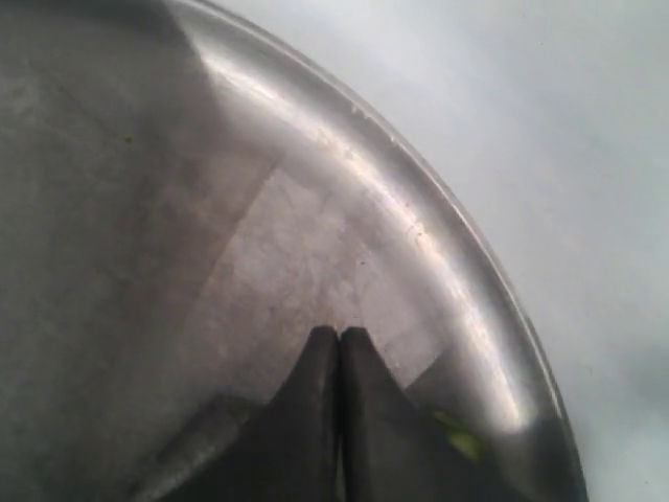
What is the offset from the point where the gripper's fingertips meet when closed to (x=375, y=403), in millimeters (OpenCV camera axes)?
(5, -4, -36)

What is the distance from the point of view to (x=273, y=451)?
7.0cm

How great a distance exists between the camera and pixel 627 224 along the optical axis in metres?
0.226

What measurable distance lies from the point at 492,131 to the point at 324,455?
16.7cm

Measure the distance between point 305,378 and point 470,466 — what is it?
0.110 feet

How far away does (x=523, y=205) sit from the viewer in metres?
0.198

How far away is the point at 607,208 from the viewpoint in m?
0.224

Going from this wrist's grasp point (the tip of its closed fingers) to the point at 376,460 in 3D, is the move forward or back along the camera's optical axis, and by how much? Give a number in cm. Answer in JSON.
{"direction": "back", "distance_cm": 5.2}

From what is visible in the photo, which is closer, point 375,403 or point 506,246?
point 375,403

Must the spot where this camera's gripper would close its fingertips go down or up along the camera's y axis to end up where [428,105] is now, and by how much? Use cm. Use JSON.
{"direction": "up", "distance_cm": 7.8}

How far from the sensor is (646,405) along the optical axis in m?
0.187

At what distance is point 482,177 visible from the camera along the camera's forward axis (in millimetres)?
193

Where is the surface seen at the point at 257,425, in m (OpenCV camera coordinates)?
(-0.011, 0.029, 0.077)

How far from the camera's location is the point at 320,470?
0.065m

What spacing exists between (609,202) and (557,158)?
0.032 meters

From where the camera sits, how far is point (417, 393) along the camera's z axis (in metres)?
0.147

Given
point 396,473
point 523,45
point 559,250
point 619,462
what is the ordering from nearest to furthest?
point 396,473 → point 619,462 → point 559,250 → point 523,45

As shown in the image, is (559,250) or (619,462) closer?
(619,462)

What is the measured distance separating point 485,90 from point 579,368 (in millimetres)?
114

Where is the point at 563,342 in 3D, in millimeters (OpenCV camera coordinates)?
(80, 40, 179)

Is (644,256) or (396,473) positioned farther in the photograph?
(644,256)

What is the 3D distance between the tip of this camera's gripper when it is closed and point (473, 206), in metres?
0.090

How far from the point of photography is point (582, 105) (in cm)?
24.8

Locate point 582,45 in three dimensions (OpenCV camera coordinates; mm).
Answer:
(130, -95, 271)

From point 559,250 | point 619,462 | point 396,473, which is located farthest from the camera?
point 559,250

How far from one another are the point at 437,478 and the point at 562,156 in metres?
0.192
